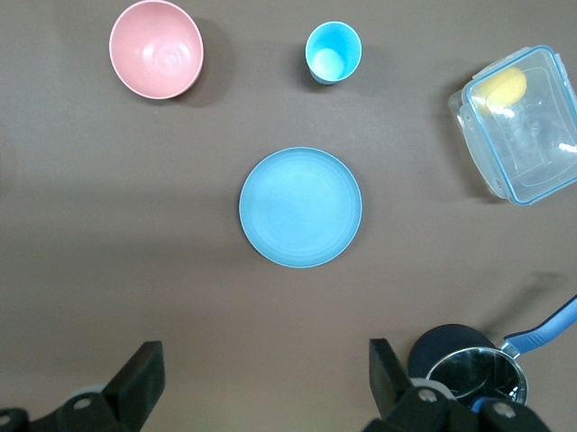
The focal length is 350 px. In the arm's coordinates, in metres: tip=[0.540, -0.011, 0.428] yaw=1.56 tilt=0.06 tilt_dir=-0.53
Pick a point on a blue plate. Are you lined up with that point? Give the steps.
Blue plate: at (301, 204)
Where the gripper would land: (289, 210)
Gap right in the image: about 0.021 m
Gap up in the image: about 0.009 m
Image right, in the arm's axes = (cos(yaw), sin(yaw)) = (cos(1.56), sin(1.56)) = (0.011, 1.000)
Image up, in the arm's axes = (-sin(yaw), cos(yaw)) = (-1.000, 0.011)
Move = gap right * image right + gap up * image up = 0.021 * (0.011, 1.000) + 0.009 * (-1.000, 0.011) = (-0.009, 0.021) m
Goal = tip + move = (0.540, -0.011) + (-0.009, 0.021) = (0.531, 0.010) m
Length of the move = sqrt((-0.009)^2 + 0.021^2) = 0.023 m
Lined up (within 0.02 m)? 0.023 >= 0.02, so no
